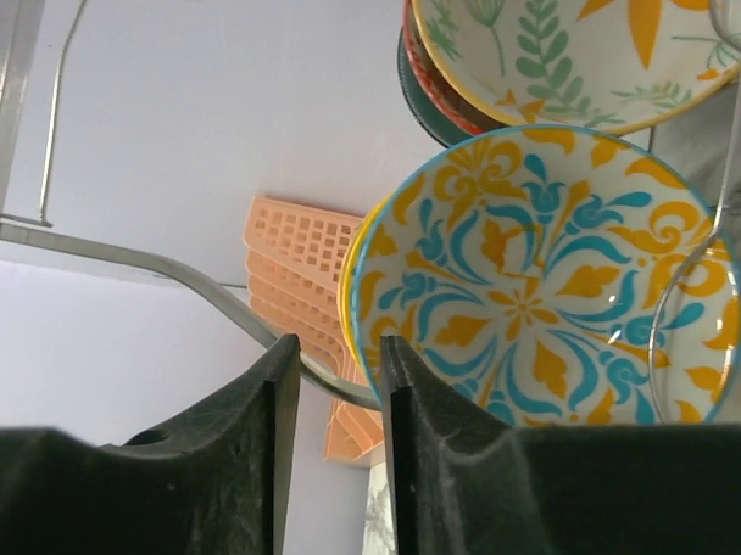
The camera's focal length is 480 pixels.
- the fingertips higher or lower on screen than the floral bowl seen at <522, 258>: lower
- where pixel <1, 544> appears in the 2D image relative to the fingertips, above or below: below
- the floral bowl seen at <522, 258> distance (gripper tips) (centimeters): 9.5
